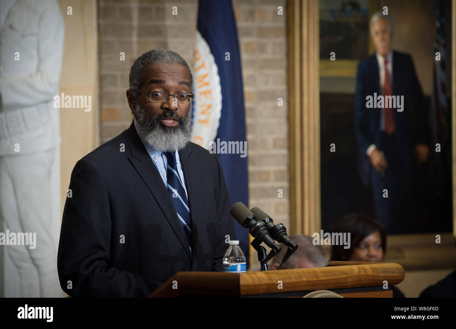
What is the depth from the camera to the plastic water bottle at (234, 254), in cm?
760.1
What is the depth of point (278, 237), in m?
7.421
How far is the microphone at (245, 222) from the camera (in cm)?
742.9
